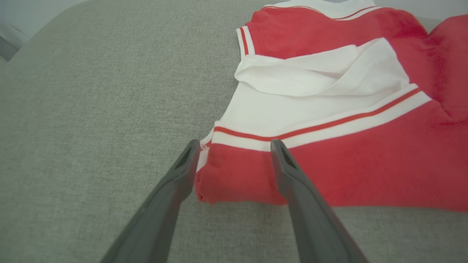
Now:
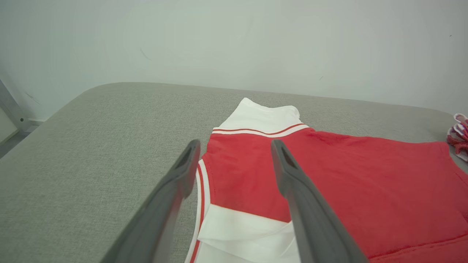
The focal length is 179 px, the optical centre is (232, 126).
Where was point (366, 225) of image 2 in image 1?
out of view
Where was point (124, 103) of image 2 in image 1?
[97, 32]
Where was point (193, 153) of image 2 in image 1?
on the gripper
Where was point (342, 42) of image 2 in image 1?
out of view
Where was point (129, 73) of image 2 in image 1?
out of view
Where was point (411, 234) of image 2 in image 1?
out of view
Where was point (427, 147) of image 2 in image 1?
out of view
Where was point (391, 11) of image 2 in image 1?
out of view
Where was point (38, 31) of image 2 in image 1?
out of view
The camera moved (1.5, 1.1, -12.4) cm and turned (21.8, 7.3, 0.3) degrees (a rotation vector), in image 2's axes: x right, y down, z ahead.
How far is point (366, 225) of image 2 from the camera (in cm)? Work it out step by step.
Same point in image 1: out of view, so can't triangulate
Depth: about 18.3 cm
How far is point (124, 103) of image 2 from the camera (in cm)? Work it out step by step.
Same point in image 1: (97, 32)
Lens distortion: too large to triangulate
Depth: about 33.5 cm
